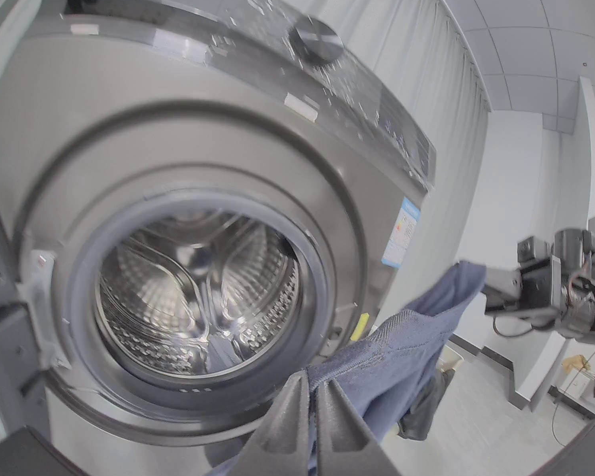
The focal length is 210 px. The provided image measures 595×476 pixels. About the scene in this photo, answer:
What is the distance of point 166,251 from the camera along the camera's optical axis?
415mm

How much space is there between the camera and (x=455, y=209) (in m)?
1.683

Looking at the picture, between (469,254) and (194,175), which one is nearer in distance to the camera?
(194,175)

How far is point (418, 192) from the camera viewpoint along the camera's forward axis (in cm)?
31.8

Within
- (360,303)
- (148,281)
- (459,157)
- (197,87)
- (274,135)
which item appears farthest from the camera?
(459,157)

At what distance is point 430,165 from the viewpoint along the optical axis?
313 millimetres

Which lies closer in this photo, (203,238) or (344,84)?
(344,84)

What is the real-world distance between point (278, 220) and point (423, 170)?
0.255 meters

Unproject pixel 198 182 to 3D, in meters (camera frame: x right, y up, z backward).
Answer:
(-0.088, 0.051, -0.173)

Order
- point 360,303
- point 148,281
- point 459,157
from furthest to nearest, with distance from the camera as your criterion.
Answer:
point 459,157 → point 148,281 → point 360,303

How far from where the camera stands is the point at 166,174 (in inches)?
6.26

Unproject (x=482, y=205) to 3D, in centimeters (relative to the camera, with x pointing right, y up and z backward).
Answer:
(202.2, 42.3, -177.6)

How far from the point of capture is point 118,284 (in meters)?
0.380

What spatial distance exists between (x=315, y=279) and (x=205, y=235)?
0.304 m

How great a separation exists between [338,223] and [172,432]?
16.06 inches

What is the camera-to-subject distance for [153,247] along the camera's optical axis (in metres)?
0.402

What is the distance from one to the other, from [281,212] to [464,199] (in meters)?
2.327

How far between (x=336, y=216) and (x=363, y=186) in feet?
0.174

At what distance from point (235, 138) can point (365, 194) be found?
16.7 centimetres

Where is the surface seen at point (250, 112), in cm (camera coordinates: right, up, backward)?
(-4.2, 11.2, -17.0)

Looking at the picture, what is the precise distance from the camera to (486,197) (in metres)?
1.755

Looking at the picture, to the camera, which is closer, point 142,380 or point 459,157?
point 142,380

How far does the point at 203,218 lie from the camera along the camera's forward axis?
43.6 centimetres
